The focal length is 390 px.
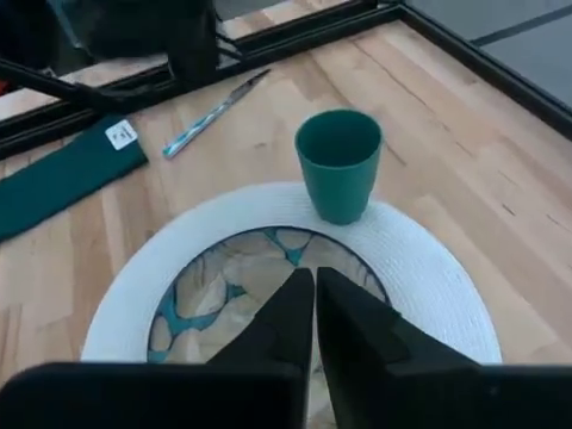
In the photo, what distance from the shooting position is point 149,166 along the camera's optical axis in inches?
20.22

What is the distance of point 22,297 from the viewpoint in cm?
40.8

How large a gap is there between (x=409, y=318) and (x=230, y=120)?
35.8 cm

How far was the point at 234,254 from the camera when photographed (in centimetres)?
38.8

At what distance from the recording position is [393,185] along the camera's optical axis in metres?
0.44

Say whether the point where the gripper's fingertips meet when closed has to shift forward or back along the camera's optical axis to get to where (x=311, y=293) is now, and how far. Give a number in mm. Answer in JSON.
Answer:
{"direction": "back", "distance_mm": 23}

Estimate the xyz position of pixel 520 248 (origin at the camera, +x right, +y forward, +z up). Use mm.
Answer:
(226, 377, -33)

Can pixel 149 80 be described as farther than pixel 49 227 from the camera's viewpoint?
Yes

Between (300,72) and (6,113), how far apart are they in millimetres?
488

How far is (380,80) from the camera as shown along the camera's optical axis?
564mm

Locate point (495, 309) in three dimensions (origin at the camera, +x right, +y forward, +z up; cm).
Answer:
(18.5, 34.4, -8.4)

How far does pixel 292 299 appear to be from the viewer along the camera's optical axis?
0.08m

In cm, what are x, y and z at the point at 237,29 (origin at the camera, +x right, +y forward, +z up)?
(-8.8, 69.8, 33.6)

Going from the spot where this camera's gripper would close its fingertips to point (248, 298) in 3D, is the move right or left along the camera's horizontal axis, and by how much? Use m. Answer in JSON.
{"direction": "left", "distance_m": 0.043}

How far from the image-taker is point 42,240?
0.46 metres

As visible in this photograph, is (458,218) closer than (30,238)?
Yes

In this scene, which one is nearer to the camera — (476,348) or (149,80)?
(476,348)

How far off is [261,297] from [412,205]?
19.2cm

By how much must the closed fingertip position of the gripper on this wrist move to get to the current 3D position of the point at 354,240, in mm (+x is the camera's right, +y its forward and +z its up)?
(63, 293, -7)

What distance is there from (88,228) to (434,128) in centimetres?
44.6

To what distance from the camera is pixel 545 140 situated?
18.01 inches

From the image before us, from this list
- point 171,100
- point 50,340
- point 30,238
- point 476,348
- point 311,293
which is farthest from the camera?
point 171,100

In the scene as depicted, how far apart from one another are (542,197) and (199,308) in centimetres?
37.0

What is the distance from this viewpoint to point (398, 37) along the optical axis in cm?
62.7

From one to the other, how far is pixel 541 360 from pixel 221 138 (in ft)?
1.40

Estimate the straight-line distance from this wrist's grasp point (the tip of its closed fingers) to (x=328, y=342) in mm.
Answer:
23

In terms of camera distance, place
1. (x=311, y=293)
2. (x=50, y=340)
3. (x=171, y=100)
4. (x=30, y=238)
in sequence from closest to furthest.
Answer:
(x=311, y=293), (x=50, y=340), (x=30, y=238), (x=171, y=100)
